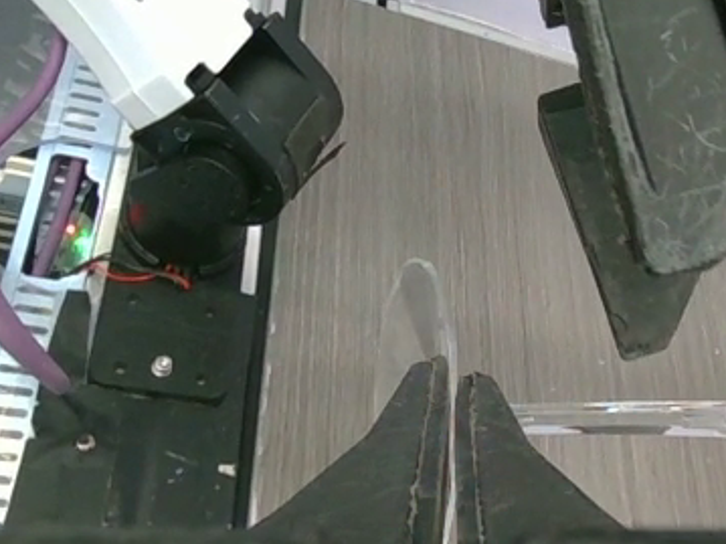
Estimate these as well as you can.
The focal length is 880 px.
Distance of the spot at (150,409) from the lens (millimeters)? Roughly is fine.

455

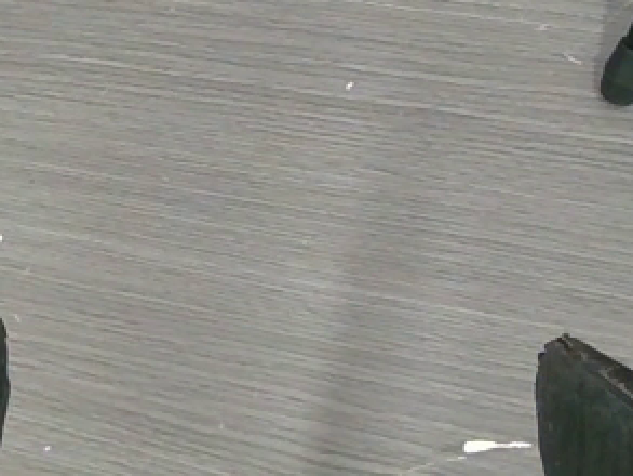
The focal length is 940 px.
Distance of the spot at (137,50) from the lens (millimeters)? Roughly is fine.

435

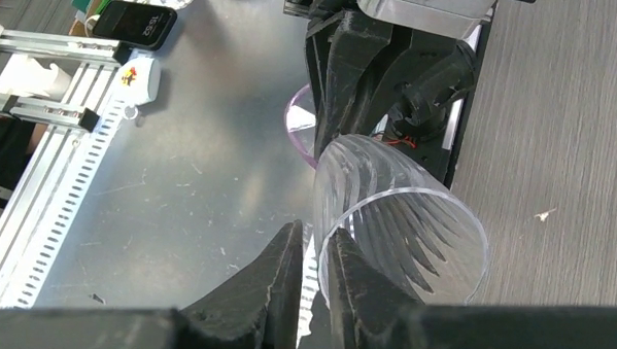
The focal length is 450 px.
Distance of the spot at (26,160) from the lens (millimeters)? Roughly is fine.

937

